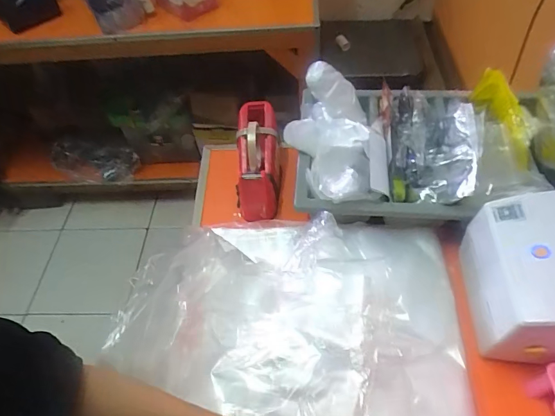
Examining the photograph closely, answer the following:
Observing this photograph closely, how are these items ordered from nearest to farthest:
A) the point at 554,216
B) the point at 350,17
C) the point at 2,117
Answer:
the point at 554,216 → the point at 2,117 → the point at 350,17

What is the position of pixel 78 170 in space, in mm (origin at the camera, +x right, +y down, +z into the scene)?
(-790, -149, 1553)

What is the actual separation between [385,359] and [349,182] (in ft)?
0.79

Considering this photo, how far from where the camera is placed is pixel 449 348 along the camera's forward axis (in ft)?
1.69

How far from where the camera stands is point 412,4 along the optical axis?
5.466ft

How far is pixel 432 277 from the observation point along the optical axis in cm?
53.8

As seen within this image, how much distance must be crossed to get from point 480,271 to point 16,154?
1669 millimetres

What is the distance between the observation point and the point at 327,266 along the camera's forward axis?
0.54 meters

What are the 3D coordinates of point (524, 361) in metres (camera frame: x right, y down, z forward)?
(0.318, 0.198, 0.504)

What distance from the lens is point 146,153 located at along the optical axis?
156.1 cm

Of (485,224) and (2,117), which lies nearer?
(485,224)

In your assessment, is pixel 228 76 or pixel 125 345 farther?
pixel 228 76

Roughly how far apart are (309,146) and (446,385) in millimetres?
391

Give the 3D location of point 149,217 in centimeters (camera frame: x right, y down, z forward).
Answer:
(-54.1, 3.9, 165.1)

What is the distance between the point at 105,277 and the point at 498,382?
60.58 inches

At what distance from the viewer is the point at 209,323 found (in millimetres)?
537

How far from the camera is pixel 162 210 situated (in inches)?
64.86

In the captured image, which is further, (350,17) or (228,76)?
(350,17)

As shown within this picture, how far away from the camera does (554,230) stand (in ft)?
1.49

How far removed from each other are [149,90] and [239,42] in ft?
1.42

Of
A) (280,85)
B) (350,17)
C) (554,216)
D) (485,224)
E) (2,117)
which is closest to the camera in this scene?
(554,216)

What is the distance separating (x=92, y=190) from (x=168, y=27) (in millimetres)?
814

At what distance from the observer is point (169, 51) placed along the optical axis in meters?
1.06
